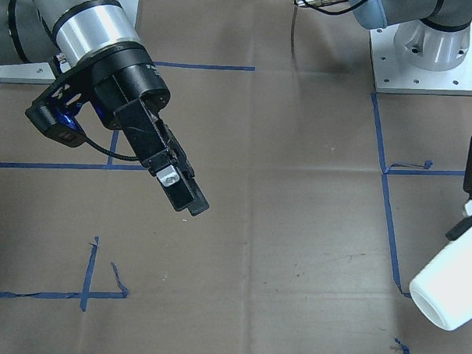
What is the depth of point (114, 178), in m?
0.95
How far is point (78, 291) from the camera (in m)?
0.84
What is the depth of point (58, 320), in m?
0.82
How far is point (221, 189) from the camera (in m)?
0.95
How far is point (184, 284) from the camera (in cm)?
85.8
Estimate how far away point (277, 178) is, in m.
0.96
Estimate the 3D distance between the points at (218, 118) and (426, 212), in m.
0.42
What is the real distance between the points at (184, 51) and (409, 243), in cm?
59.6
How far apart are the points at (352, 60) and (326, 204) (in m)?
0.35
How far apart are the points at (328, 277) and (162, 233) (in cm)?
28.3
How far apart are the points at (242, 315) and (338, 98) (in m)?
0.47
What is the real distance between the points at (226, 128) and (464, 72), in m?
0.49
